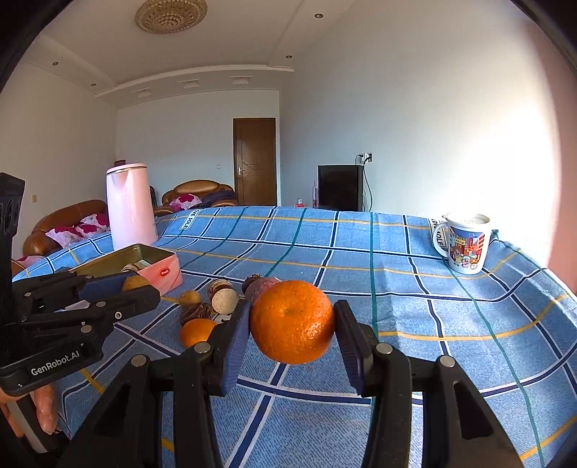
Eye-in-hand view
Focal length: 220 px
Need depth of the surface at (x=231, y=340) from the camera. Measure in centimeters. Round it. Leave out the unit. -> 8
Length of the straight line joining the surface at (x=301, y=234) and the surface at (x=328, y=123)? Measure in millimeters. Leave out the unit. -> 2231
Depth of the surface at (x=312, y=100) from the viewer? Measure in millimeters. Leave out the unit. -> 2452
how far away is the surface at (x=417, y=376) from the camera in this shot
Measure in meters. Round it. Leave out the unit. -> 0.06
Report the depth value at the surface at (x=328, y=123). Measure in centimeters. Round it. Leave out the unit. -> 218
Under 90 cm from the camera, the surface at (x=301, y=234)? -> Yes
